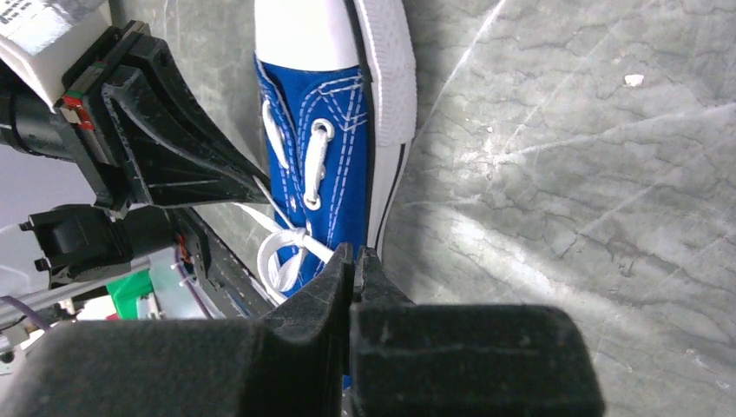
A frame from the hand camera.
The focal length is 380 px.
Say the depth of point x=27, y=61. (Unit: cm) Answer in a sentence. The camera's distance to point x=27, y=61 comes out to 15.8 centimetres.
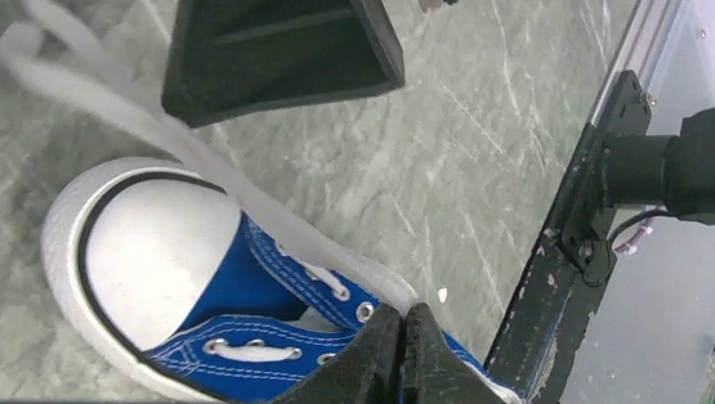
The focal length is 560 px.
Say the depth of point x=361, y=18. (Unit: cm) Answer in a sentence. The camera's distance to point x=361, y=18 comes out to 14.4 centimetres.
